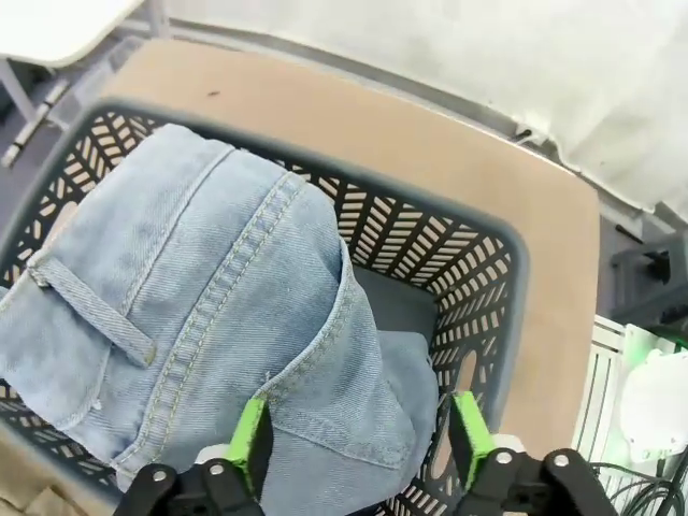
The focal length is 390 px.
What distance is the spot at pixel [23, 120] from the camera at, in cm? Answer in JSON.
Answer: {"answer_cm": 101.3}
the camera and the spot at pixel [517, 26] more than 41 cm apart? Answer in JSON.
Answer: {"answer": true}
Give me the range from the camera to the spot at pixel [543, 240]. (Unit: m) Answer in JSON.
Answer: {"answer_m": 0.369}
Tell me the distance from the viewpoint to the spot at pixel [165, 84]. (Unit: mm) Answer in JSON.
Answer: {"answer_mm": 403}
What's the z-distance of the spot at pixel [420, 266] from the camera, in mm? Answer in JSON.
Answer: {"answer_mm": 309}
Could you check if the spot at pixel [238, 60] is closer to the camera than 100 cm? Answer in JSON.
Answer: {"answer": true}
